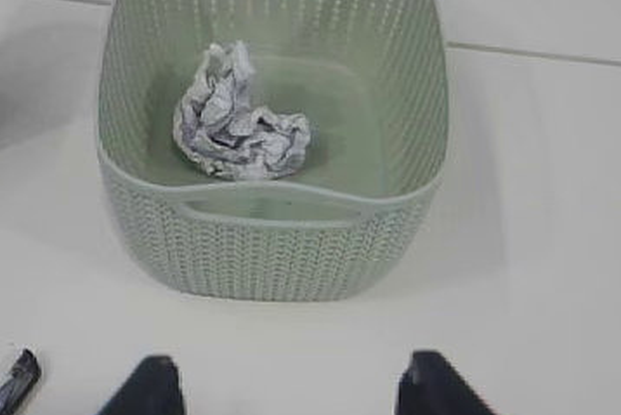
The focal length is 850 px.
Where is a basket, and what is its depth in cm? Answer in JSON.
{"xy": [335, 14], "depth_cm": 50.1}
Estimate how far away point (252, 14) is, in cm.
50.4
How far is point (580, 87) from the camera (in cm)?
52.3
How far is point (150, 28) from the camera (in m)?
0.461
